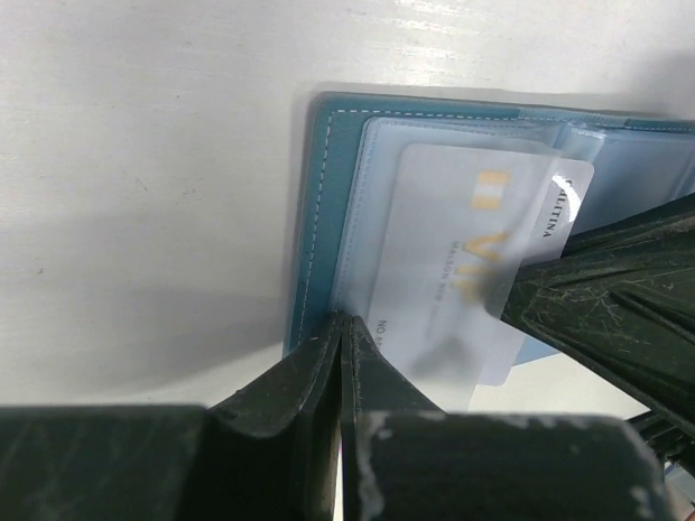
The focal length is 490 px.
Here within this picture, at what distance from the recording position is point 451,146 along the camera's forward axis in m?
0.129

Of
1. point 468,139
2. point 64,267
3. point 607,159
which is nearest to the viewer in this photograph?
point 64,267

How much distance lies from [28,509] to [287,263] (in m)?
0.105

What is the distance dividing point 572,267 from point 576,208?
0.79 inches

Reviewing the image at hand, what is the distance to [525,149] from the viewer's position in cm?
13.6

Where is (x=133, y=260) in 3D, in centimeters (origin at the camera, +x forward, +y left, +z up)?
(11.5, 5.0, 0.0)

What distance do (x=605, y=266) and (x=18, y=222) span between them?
0.141m

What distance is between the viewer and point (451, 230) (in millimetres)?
140

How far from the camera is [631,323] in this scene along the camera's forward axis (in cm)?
13.3

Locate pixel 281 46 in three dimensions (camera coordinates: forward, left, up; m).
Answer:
(0.104, 0.014, 0.045)

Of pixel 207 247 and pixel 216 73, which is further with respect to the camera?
pixel 207 247

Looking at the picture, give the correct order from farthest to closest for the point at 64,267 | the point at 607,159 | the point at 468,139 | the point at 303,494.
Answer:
1. the point at 607,159
2. the point at 468,139
3. the point at 64,267
4. the point at 303,494

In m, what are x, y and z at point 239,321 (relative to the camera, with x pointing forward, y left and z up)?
(0.138, 0.030, -0.017)

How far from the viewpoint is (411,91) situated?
0.123 meters

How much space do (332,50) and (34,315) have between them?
3.55 inches

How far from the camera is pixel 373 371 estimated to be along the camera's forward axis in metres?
0.095

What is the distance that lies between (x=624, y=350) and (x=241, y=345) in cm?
11.1

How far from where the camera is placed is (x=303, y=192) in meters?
0.125

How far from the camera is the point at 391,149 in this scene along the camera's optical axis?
124 millimetres

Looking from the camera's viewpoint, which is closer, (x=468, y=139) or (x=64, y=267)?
(x=64, y=267)

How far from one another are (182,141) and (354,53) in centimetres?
4.3

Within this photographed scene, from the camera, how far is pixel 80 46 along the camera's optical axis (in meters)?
0.089

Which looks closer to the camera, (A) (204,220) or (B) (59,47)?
(B) (59,47)
